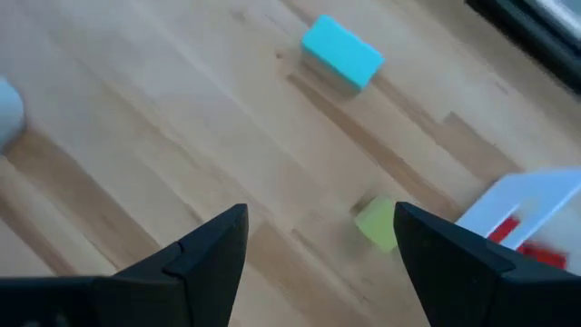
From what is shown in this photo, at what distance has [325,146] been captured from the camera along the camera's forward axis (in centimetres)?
24.4

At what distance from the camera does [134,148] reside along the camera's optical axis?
0.257 metres

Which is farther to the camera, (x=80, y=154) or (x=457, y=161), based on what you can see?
(x=80, y=154)

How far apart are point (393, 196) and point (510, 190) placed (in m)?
0.080

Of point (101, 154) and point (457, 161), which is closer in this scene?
point (457, 161)

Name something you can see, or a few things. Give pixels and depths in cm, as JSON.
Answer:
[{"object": "yellow-green cube", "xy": [377, 221], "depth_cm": 21.2}, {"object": "teal block", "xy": [342, 51], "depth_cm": 22.6}]

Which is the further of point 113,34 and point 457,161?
point 113,34

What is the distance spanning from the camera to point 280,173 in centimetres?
24.7

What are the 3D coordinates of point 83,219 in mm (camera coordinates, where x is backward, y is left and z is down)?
(-261, 191, 50)

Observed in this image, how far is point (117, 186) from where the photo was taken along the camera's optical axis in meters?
0.258

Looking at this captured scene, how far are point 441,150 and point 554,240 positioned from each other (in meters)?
0.110

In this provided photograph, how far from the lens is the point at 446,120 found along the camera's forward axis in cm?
23.6

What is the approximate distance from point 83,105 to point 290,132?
18.7 centimetres

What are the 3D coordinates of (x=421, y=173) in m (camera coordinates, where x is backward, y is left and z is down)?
(-0.238, -0.101, 0.008)

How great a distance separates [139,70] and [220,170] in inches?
4.46

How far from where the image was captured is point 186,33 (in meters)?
0.252

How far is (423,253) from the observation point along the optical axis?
3.34 inches

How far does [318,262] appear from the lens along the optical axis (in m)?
0.245
